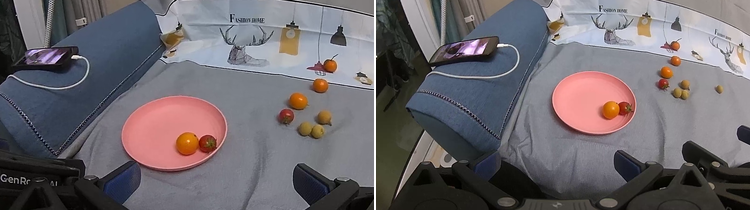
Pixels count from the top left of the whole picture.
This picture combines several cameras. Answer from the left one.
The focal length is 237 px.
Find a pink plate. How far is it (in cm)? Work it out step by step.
Location: (156, 125)
Endpoints: (121, 136), (227, 130)
Size in pixels = √((227 − 121)² + (136 − 130)²) = 106 px
True size ≈ 19.7 cm
Depth = focal length × true size ÷ size in pixels = 237 × 19.7 ÷ 106 = 44.0 cm
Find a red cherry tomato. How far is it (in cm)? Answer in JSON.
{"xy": [207, 143], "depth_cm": 39.6}
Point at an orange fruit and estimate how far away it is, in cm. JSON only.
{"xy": [187, 143], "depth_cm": 39.2}
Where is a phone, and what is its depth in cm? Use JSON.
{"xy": [46, 57], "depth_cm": 37.8}
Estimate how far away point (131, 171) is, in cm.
11.9
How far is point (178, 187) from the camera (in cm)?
35.4
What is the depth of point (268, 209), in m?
0.31
